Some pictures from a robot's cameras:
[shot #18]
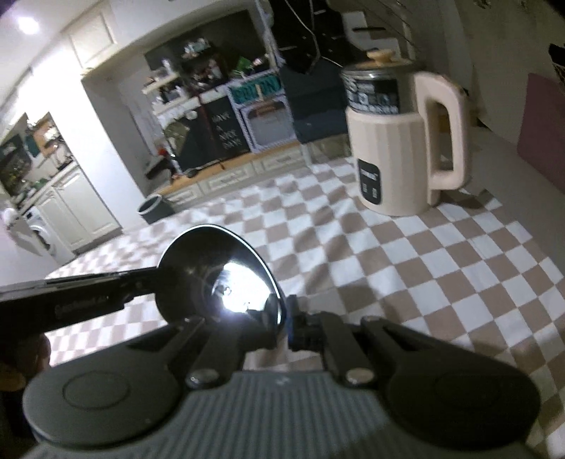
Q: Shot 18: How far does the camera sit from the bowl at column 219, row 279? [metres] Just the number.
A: 0.19
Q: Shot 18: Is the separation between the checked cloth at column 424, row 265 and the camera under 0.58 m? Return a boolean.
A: true
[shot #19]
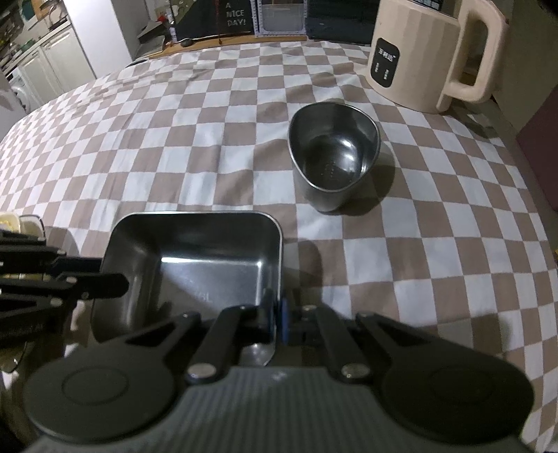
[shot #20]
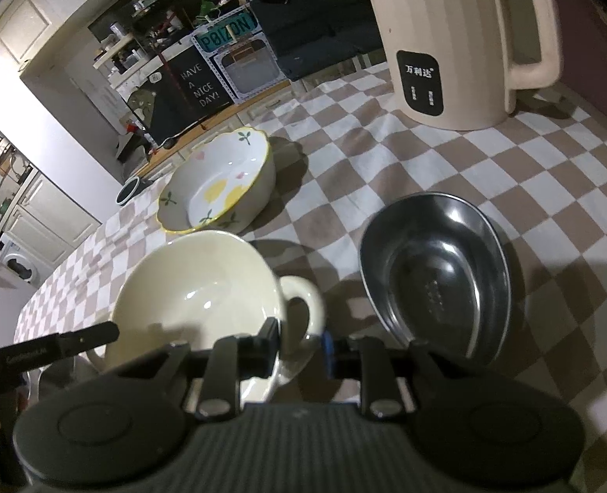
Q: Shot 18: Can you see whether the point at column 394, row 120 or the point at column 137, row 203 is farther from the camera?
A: point at column 137, row 203
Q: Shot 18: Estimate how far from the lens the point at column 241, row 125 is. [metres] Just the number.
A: 1.84
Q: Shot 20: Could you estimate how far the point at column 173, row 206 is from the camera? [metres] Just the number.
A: 0.31
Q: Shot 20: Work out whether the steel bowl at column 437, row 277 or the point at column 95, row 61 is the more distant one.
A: point at column 95, row 61
